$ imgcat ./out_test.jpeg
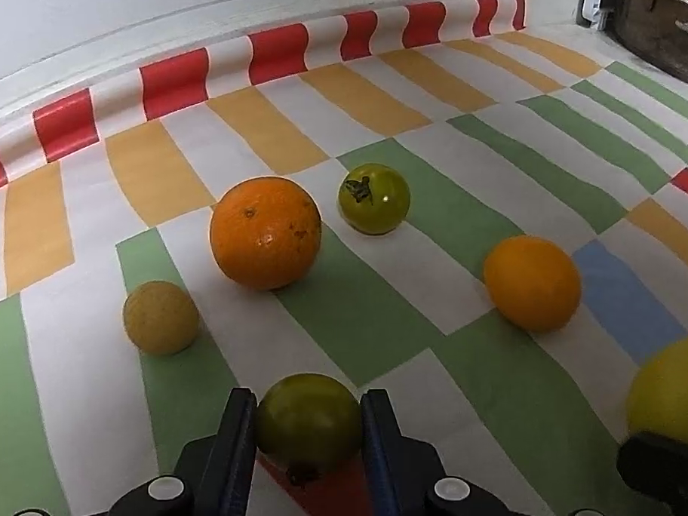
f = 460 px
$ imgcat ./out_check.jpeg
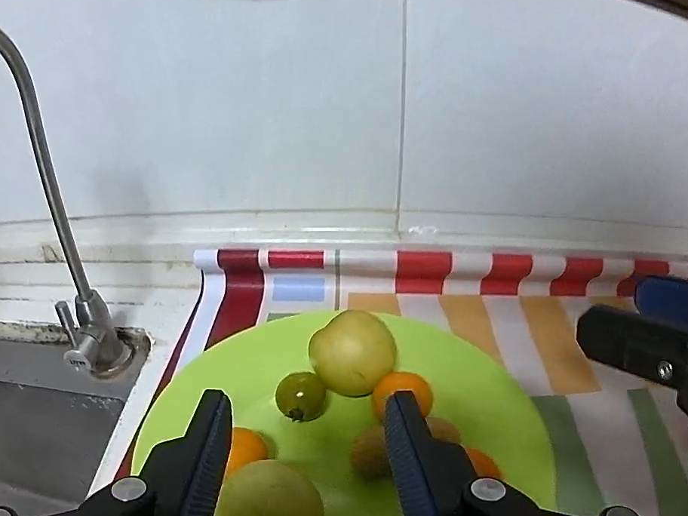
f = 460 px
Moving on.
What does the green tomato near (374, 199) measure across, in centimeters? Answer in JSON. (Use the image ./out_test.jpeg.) {"value_cm": 3.0}
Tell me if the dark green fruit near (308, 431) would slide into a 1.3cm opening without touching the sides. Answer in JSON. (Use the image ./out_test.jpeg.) {"value": false}
